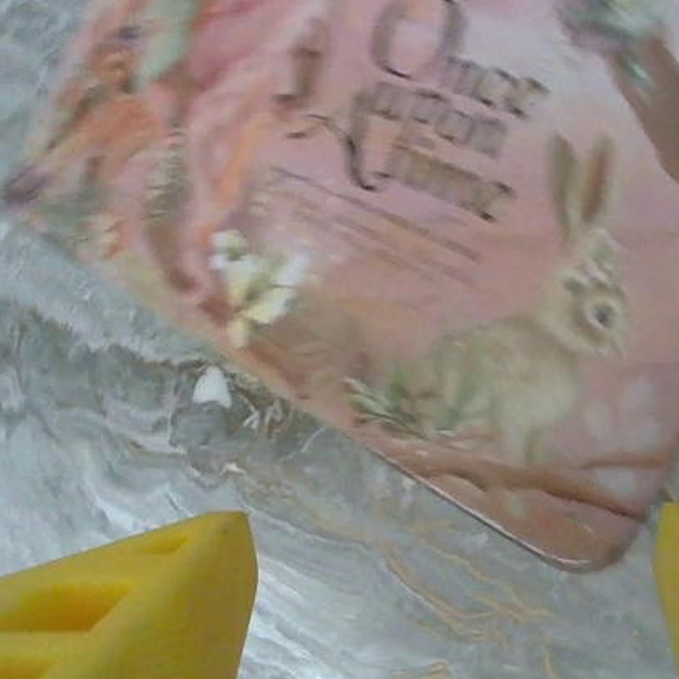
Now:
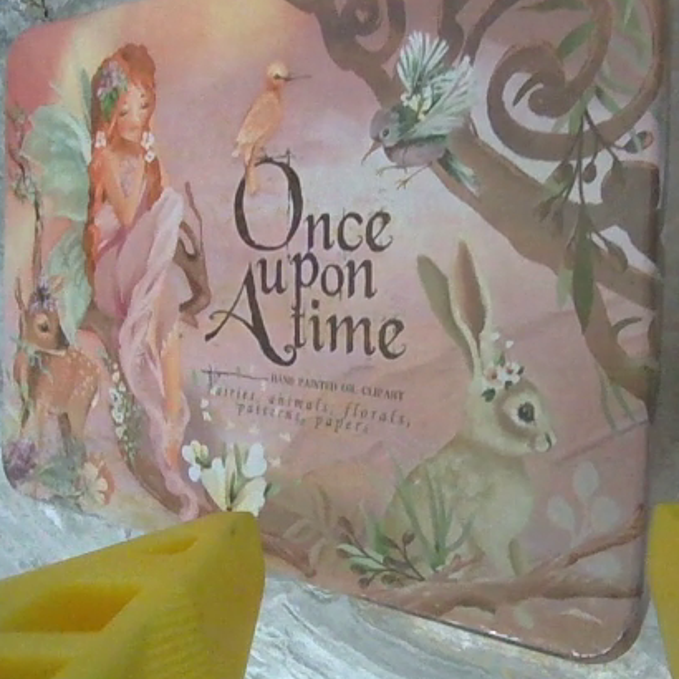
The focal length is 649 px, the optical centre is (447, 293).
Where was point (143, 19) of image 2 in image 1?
out of view
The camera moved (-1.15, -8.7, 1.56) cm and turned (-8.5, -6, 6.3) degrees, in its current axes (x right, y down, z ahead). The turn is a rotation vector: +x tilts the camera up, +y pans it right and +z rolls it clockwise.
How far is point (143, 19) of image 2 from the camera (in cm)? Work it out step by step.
In image 1: out of view, so can't triangulate
Estimated depth ≈ 21.0 cm
